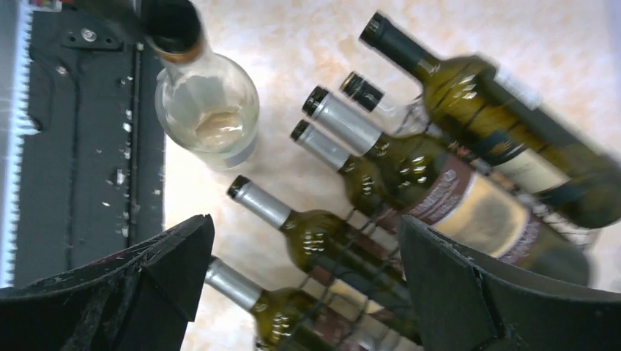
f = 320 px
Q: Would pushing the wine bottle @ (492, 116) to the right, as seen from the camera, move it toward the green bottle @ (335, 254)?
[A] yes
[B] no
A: B
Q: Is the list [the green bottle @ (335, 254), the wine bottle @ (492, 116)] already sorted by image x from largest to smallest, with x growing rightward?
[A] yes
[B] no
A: B
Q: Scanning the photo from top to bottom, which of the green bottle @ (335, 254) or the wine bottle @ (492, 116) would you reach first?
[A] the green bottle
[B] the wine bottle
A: B
